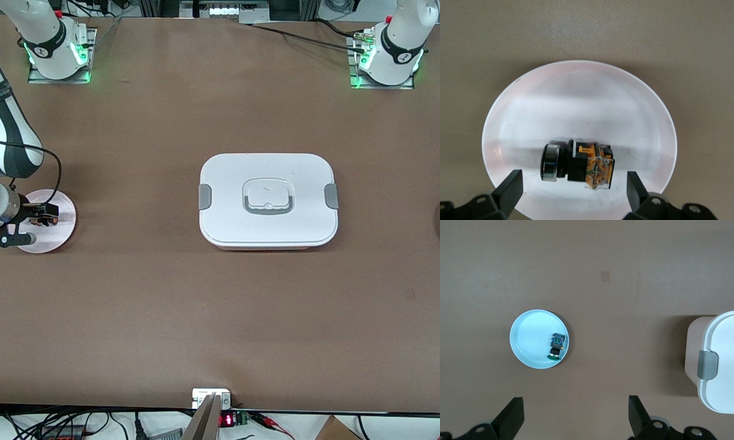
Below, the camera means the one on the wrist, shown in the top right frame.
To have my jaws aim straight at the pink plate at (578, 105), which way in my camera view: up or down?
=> Up
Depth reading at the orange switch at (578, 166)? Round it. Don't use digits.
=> Sixteen centimetres
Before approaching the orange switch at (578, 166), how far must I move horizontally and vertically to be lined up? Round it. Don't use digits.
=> Zero centimetres to the right; one centimetre up
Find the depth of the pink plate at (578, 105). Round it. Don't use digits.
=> Seventeen centimetres
